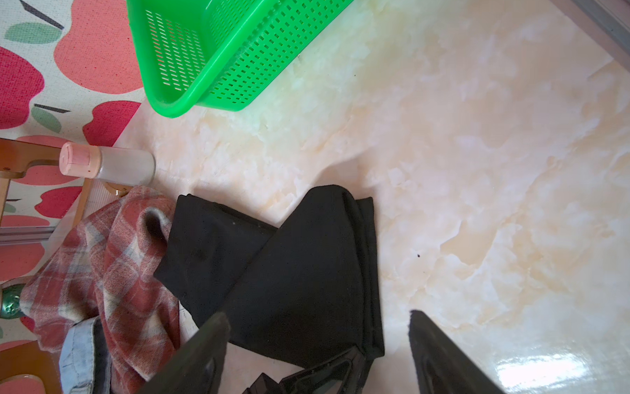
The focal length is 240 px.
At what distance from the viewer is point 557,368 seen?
166 millimetres

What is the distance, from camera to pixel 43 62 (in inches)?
15.48

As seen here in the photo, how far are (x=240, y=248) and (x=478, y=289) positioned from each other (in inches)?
10.10

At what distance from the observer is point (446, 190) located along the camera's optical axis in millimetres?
206

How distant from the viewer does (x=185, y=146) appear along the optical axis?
399mm

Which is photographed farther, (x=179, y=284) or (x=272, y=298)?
(x=179, y=284)

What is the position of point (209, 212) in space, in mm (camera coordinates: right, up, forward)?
(-143, -19, 318)

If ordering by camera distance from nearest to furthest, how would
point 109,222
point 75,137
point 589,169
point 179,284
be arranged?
point 589,169, point 179,284, point 109,222, point 75,137

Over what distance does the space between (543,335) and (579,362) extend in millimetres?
21

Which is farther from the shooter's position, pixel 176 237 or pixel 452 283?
pixel 176 237

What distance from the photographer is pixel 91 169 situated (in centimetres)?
36.8

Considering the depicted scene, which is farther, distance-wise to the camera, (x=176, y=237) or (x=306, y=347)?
(x=176, y=237)

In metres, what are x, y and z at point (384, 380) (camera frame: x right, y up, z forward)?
(0.065, -0.159, 0.220)

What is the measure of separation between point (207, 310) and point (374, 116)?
1.035ft

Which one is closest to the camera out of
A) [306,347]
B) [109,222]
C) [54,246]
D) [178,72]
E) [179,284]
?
[306,347]

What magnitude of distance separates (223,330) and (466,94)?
0.24 m

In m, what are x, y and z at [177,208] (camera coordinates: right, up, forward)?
(-0.205, -0.016, 0.349)

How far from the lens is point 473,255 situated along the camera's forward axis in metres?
0.19

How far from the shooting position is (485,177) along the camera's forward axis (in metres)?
0.19

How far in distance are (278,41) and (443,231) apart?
0.23 m

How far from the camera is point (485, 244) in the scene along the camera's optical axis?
0.19m

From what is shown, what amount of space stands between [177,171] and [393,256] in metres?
0.37

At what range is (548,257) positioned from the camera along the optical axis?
172 millimetres
